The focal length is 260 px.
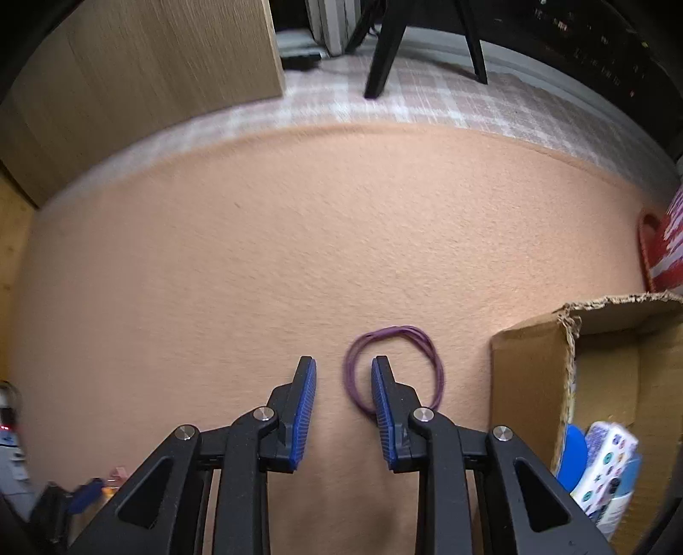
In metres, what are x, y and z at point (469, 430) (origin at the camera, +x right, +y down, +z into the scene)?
(0.043, 0.045, 0.074)

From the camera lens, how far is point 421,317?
0.432 ft

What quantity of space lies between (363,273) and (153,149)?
0.255 metres

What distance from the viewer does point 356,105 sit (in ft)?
0.578

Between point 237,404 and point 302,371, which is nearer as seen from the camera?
point 302,371

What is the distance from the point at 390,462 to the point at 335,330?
0.077 metres

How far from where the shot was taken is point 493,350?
12.0 centimetres

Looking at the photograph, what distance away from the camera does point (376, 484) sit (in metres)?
0.113

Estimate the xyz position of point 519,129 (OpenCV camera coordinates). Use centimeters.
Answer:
(16.3, -15.5, 16.5)

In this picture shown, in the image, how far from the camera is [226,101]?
18.2 centimetres

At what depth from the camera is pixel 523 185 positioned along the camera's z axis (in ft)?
0.481

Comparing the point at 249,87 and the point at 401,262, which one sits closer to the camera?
the point at 401,262

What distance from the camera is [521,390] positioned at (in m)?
0.088

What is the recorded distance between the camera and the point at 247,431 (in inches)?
2.63

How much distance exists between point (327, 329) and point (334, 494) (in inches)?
3.63

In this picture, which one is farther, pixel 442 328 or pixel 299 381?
pixel 442 328

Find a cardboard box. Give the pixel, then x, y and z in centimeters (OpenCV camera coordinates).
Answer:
[529, 367], at (7.4, 2.8, 8.3)

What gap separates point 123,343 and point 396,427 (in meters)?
0.189

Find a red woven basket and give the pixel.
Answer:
[666, 252]

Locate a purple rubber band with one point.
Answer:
(395, 367)
